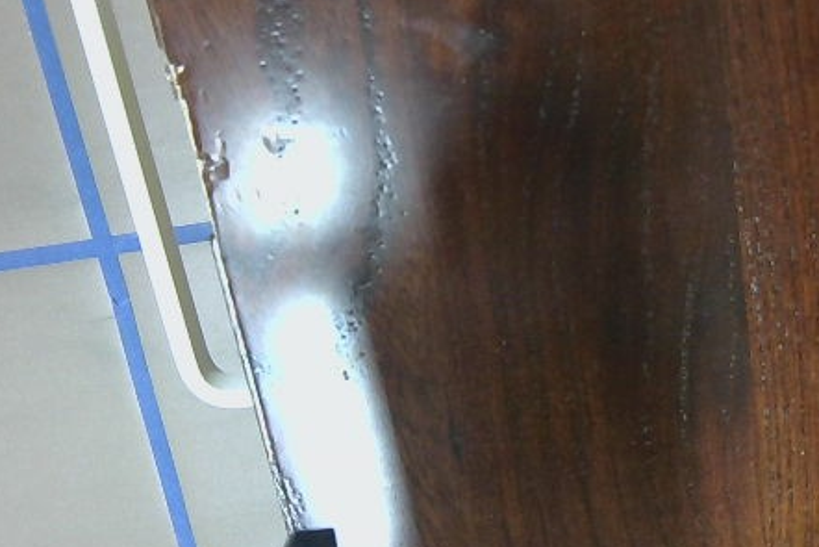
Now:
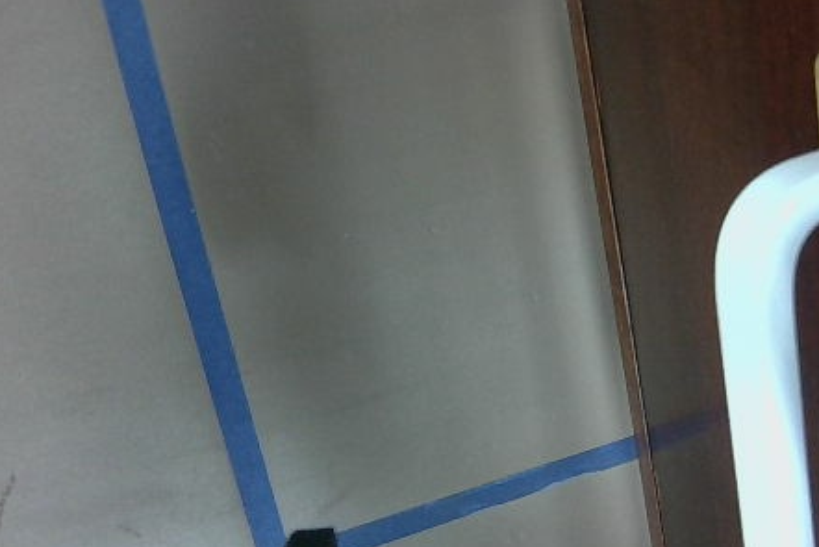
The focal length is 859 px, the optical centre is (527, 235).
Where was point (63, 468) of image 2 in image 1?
out of view
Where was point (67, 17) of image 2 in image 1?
out of view
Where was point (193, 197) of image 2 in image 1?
out of view
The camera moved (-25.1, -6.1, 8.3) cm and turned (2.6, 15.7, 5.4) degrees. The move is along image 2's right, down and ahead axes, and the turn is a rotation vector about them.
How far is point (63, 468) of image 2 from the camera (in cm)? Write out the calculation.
In image 1: out of view, so can't triangulate
Depth by eye ≈ 26.4 cm
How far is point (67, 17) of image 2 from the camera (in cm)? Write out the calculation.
In image 1: out of view, so can't triangulate
Depth by eye ≈ 24.1 cm
